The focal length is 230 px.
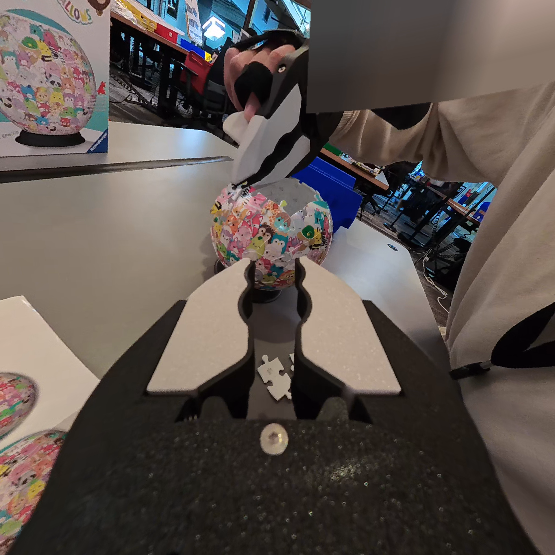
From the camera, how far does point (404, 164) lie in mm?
3599

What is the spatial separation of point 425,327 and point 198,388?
436mm

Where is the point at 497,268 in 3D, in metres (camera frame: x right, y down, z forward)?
(0.246, -0.010, 0.260)

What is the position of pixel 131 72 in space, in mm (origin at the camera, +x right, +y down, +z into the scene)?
(-2440, -3429, 3904)

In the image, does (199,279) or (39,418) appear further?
(199,279)

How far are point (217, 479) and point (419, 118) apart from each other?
0.256m

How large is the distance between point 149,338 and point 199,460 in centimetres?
4.4

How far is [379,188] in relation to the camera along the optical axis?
170.4cm

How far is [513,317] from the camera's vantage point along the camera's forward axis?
8.90 inches

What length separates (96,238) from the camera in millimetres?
237

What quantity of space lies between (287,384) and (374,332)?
14.7cm

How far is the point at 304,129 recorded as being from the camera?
22.5cm

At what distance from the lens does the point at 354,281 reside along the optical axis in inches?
16.17

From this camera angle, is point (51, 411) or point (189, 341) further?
point (51, 411)

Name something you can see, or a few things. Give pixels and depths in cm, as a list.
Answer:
- puzzle box (54, 78): 26.9 cm
- dark stand (264, 295): 27.1 cm
- grey table (90, 240): 23.2 cm
- puzzle ball (271, 231): 19.8 cm

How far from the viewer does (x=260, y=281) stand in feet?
0.740

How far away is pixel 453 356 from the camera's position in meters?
0.311

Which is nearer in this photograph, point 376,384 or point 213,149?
point 376,384
